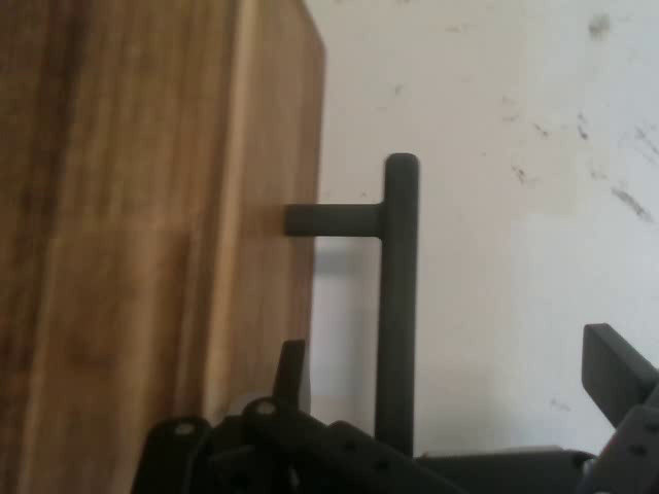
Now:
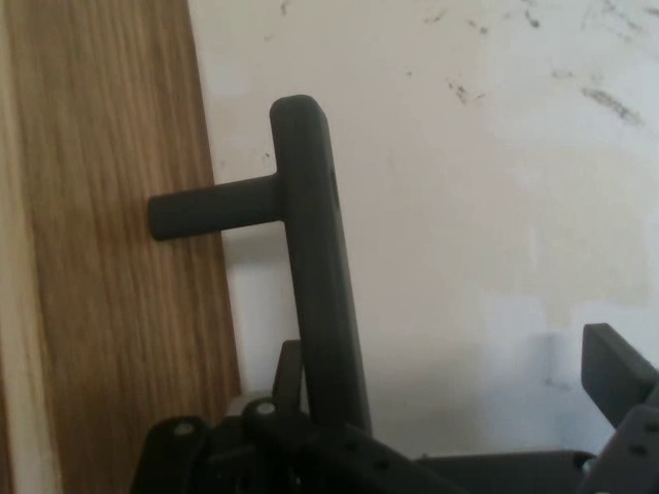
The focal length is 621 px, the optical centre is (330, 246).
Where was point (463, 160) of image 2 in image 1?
[513, 224]
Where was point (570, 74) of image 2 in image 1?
[605, 177]
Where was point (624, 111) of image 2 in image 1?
[640, 210]
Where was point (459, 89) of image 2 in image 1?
[520, 171]
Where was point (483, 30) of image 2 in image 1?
[545, 133]
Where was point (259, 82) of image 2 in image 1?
[367, 138]
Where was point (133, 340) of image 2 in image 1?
[265, 296]
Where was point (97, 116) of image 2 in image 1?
[273, 138]
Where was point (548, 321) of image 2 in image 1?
[558, 357]
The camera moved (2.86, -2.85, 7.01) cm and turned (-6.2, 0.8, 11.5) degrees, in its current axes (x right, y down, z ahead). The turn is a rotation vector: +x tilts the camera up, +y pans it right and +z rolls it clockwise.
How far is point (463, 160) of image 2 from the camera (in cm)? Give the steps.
Same point in image 1: (513, 224)
Lens distortion: small
With the camera's turn undone = (513, 224) rotated by (6.2, -0.8, -11.5) degrees = (491, 121)
Shift in y = 121 − 160 = -39 px
Pixels from centre = 121 − 246 = -125 px
Depth = (focal length × move down − pixels from centre × move ahead) / shift = (621 × (-2.85) − (-125) × 7.01) / (-39) = (-1769.85 − (-876.25)) / (-39) = -893.6 / (-39) = 22.9 cm
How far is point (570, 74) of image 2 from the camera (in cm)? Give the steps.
Same point in image 1: (605, 177)
Lens distortion: small
With the camera's turn undone = (605, 177) rotated by (6.2, -0.8, -11.5) degrees = (575, 55)
Shift in y = 55 − 74 = -19 px
Pixels from centre = 55 − 246 = -191 px
Depth = (focal length × move down − pixels from centre × move ahead) / shift = (621 × (-2.85) − (-191) × 7.01) / (-19) = (-1769.85 − (-1338.91)) / (-19) = -430.94 / (-19) = 22.7 cm
